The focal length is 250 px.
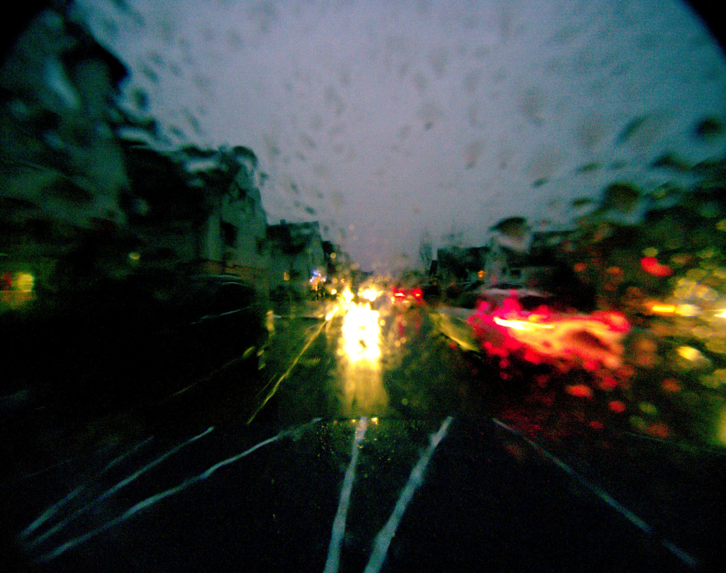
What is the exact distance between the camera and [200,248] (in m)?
11.9

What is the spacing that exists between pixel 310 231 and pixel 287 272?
20.4 ft

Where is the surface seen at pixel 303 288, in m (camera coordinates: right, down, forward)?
(-7.69, -0.14, 32.05)

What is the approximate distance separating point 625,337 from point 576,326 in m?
0.53

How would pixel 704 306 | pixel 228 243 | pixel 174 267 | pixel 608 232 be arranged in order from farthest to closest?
pixel 228 243, pixel 174 267, pixel 608 232, pixel 704 306

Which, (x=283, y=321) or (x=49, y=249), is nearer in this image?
(x=49, y=249)

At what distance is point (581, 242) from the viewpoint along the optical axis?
25.6 ft

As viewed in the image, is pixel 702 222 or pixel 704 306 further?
pixel 702 222

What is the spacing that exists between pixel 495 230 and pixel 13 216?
43258 millimetres

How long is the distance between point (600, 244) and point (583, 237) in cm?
54

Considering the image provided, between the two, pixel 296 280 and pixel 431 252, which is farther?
pixel 296 280

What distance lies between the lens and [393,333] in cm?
880

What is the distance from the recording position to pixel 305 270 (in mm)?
31909

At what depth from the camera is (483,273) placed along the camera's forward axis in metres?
52.3

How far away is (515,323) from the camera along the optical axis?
4015mm

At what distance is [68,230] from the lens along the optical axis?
16.6ft

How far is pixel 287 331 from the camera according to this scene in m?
9.61

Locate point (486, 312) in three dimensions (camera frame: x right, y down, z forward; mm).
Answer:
(2305, 430, 4794)

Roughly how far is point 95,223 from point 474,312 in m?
9.25

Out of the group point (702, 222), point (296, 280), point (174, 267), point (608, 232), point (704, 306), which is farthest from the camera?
point (296, 280)

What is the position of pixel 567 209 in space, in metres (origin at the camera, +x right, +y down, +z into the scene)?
(6.33, -2.48, 7.96)

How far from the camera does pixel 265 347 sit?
4990mm

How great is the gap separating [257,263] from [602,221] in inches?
681
